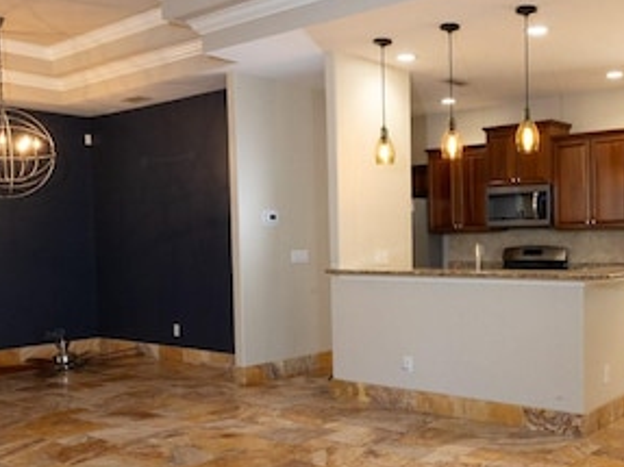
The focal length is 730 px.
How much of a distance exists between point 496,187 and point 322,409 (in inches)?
135

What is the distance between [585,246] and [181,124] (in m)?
4.56

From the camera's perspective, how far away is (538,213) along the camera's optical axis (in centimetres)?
750

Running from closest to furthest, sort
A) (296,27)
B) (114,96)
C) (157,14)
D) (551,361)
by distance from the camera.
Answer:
1. (551,361)
2. (296,27)
3. (157,14)
4. (114,96)

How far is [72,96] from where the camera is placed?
27.7 ft

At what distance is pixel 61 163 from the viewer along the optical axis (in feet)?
30.3

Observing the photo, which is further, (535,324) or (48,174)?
(48,174)

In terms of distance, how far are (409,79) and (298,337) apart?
2.77 metres

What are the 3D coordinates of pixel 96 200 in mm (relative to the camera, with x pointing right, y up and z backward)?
(-2521, 362, -9382)

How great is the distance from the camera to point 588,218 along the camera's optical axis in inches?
282

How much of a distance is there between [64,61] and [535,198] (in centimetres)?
508

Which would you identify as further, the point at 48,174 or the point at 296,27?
the point at 48,174

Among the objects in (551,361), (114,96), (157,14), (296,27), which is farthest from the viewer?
(114,96)

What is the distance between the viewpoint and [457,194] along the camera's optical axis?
829cm

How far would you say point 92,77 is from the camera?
321 inches

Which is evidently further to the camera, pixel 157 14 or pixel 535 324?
pixel 157 14

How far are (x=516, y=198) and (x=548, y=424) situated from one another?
3458mm

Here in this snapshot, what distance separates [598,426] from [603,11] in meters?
2.83

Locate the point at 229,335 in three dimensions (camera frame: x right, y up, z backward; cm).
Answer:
(-81, -106, -763)

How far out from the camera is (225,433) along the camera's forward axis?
5.17m

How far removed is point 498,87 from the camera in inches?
288

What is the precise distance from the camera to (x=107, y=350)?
9190 mm

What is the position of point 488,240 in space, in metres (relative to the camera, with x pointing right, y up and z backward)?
(2.10, -0.08, -8.48)
